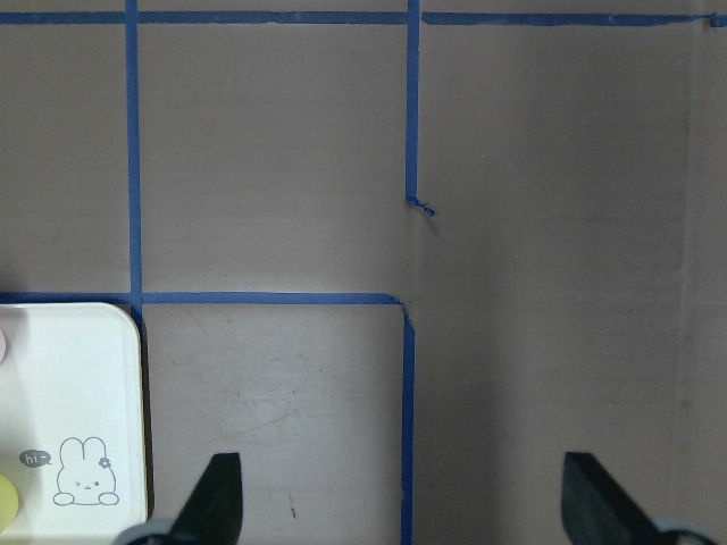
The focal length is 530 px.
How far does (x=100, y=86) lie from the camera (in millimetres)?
454

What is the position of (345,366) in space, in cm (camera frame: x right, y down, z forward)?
(-1.8, 8.1, 46.8)

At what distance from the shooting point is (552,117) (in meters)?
0.454

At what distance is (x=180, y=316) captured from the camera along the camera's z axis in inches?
18.35

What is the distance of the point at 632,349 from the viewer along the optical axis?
466 mm

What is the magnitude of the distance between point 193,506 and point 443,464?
39.2cm

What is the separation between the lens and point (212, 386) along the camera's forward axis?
47.0 centimetres

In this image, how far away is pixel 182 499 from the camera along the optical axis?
1.562ft

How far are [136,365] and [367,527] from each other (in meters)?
0.253

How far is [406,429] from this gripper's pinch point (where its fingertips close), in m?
0.323

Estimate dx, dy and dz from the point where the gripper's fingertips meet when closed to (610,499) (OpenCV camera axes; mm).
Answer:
(43, -6, -40)

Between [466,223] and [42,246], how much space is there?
0.372m

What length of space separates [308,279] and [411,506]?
0.225m

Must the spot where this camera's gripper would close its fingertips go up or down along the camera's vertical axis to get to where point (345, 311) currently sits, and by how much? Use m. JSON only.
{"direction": "up", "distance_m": 0.025}

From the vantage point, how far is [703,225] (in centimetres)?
45.9

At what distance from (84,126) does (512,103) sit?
0.371m

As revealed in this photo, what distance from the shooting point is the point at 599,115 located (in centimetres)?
45.3

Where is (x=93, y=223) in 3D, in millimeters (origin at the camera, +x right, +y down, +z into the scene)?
(-239, -45, 461)

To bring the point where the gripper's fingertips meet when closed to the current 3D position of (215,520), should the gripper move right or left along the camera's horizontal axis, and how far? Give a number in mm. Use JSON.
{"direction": "left", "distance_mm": 46}

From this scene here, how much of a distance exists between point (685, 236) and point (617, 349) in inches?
4.51

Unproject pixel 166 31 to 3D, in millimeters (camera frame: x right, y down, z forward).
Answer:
(-171, -209, 451)

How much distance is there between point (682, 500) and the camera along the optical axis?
0.474 m
